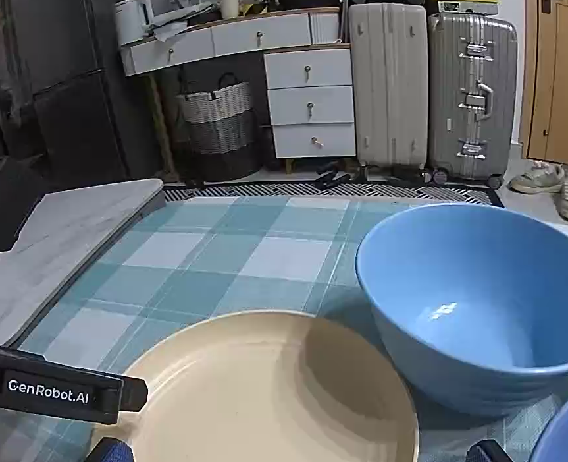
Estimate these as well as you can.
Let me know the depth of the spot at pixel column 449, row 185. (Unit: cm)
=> 159.1
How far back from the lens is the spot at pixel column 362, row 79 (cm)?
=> 150.8
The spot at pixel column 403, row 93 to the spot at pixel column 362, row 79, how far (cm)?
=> 16.6
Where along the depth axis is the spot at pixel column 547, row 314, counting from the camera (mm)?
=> 242
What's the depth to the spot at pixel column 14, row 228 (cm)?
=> 14.5
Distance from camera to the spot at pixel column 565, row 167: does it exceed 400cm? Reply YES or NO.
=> NO
